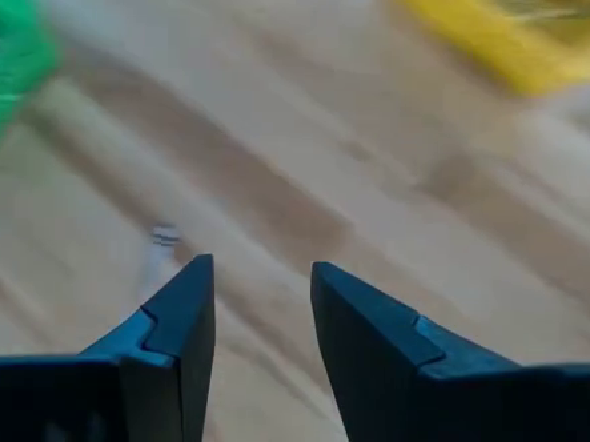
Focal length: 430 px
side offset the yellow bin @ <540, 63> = 15.4 centimeters to the right
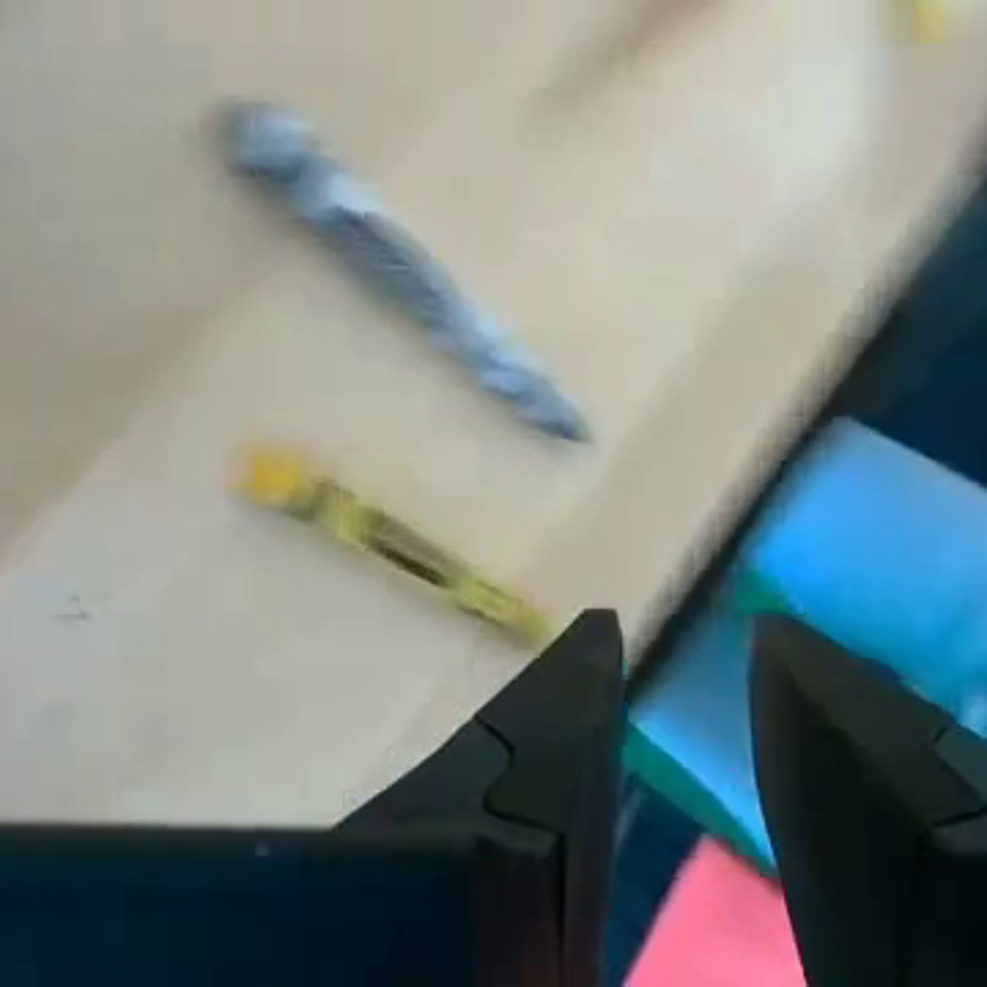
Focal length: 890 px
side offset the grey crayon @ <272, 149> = 6.1 centimeters to the left
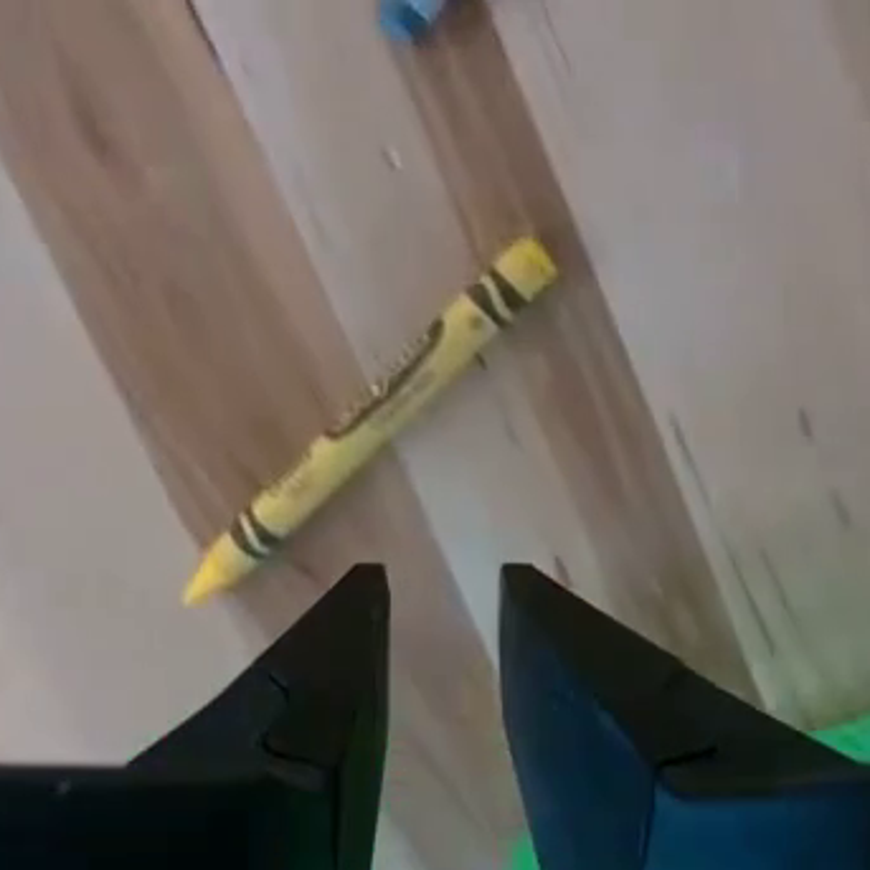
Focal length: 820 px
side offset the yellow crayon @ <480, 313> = 0.8 centimeters to the right
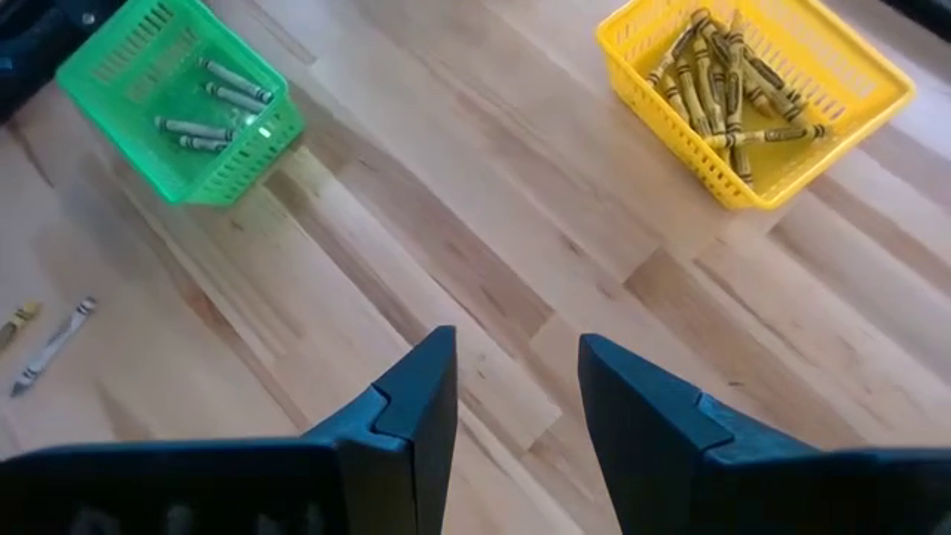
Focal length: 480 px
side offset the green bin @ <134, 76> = 29.1 centimeters to the left
